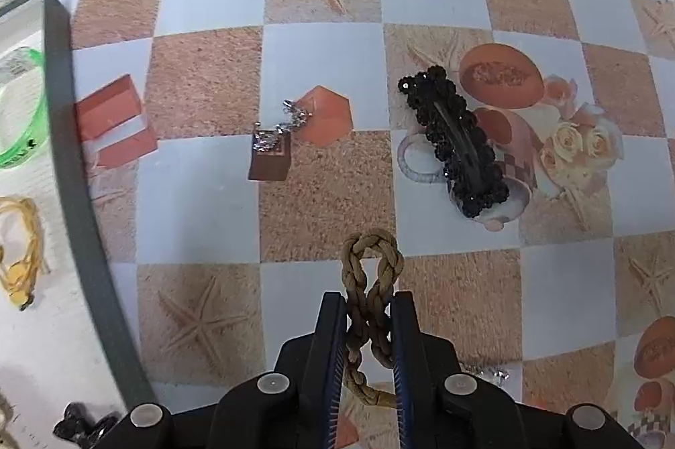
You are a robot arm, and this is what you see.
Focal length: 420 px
The black beaded hair clip never gets reached by a sideways scan starting at the image centre if the scan goes which way, left or right?
A) left
B) right
-> A
If the frame stays fixed, which way must the picture move to put the black beaded hair clip in the centre, left or right?
A) right
B) left
-> B
